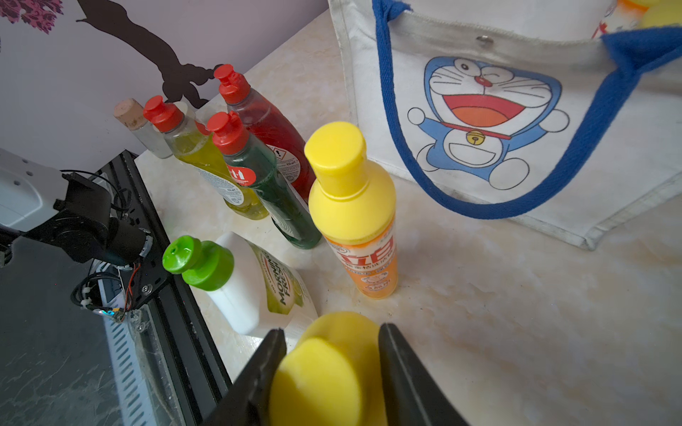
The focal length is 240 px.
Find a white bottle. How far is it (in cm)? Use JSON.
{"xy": [256, 290], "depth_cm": 18.8}
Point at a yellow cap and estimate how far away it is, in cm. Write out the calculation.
Position in the image: (335, 147)
Opposite edges: (315, 172), (366, 147)
Size in the image = √((366 - 315)² + (172 - 147)²) = 57 px
Physical size ≈ 2.5 cm
Distance from the camera = focal length × physical size / size in the image = 240 × 2.5 / 57 = 10.5 cm
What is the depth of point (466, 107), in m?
0.255
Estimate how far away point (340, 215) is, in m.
0.130
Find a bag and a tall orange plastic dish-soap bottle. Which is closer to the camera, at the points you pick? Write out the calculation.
Bag: pixel (486, 117), depth ≈ 25.0 cm
Tall orange plastic dish-soap bottle: pixel (351, 201), depth ≈ 12.6 cm
Compare the depths: 12.6 < 25.0
Answer: tall orange plastic dish-soap bottle
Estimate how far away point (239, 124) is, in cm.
21.3
